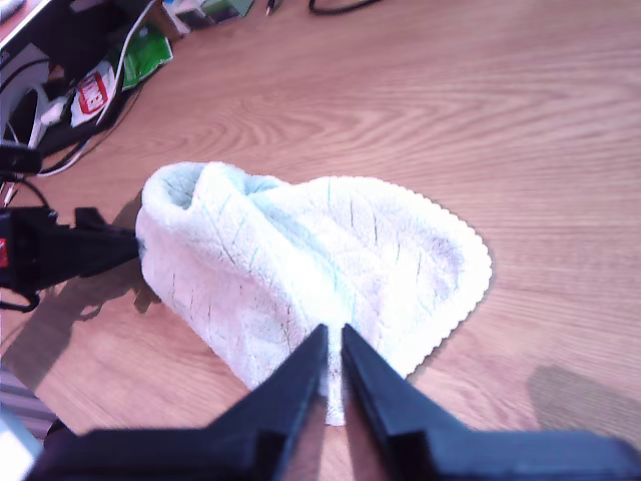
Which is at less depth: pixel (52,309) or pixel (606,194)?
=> pixel (606,194)
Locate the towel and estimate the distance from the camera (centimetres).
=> (301,272), 24.2 centimetres
